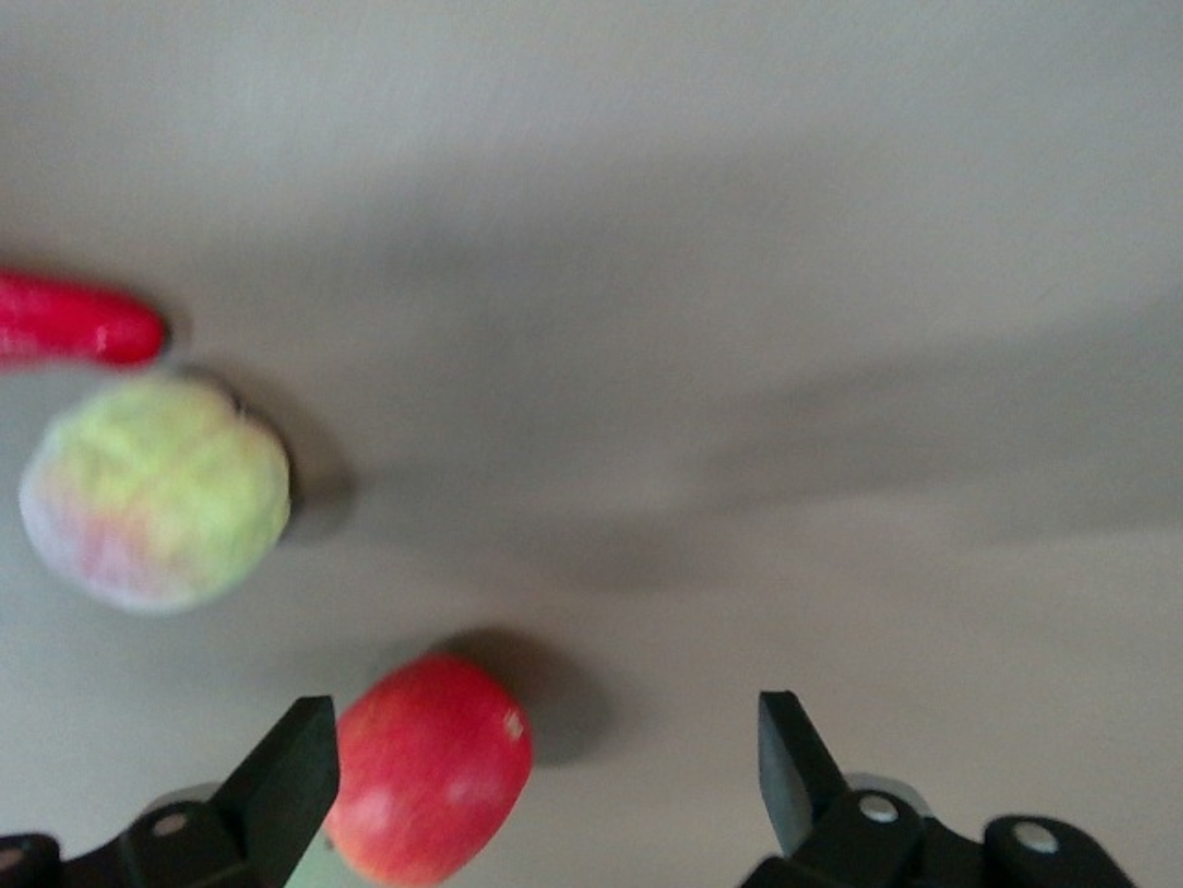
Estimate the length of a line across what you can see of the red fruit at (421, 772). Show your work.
Actual size: about 6.8 cm
Opposite edges: (353, 704), (489, 840)
Apparent size = sqrt((489 - 353)^2 + (840 - 704)^2) = 192 px
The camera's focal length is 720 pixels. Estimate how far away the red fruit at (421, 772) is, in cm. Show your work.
Depth = focal length * actual size / apparent size = 720 * 6.8 / 192 = 25.5 cm
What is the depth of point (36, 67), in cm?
21.3
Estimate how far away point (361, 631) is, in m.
0.296
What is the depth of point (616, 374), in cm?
21.4
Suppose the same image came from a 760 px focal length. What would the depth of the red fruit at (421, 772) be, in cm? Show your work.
Depth = focal length * actual size / apparent size = 760 * 6.8 / 192 = 26.9 cm
